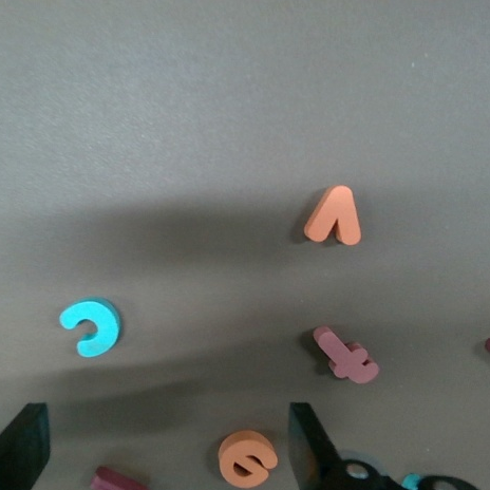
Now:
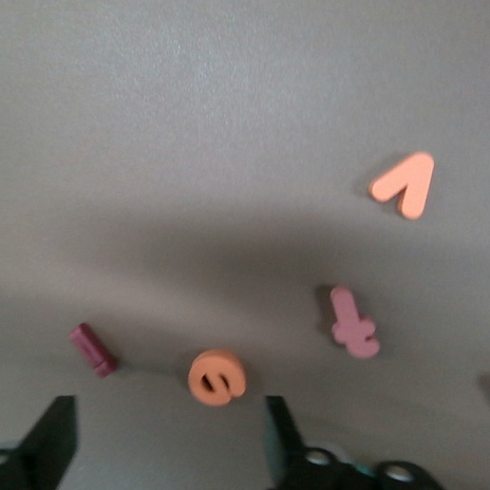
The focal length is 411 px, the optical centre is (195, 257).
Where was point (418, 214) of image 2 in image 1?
[358, 240]
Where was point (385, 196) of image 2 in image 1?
[323, 235]
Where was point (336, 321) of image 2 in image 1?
[330, 359]
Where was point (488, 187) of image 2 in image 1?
[404, 187]
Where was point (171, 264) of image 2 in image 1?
[158, 376]
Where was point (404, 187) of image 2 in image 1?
[336, 220]
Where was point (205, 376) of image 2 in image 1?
[236, 463]
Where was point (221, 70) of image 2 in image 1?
[125, 186]
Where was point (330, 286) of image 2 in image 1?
[310, 331]
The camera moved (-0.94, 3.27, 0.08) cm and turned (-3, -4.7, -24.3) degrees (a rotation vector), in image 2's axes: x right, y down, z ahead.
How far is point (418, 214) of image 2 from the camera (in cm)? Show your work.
In image 1: (358, 240)
Lens distortion: small
With the camera's turn undone = (358, 240) rotated by (3, 4.7, 24.3) degrees = (394, 296)
Parallax in y = 296 - 214 = 82 px
Pixels from centre = 296 - 257 = 39 px
Depth = (focal length · move down - pixels from centre · move ahead) / parallax = (411 · 3.27 - 39 · 0.08) / 82 = (1343.97 - 3.12) / 82 = 1340.85 / 82 = 16.4 cm
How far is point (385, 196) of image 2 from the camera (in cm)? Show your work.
In image 1: (323, 235)
Lens distortion: small
With the camera's turn undone = (323, 235) rotated by (3, 4.7, 24.3) degrees = (362, 277)
Parallax in y = 277 - 196 = 81 px
Pixels from centre = 277 - 257 = 20 px
Depth = (focal length · move down - pixels from centre · move ahead) / parallax = (411 · 3.27 - 20 · 0.08) / 81 = (1343.97 - 1.6) / 81 = 1342.37 / 81 = 16.6 cm
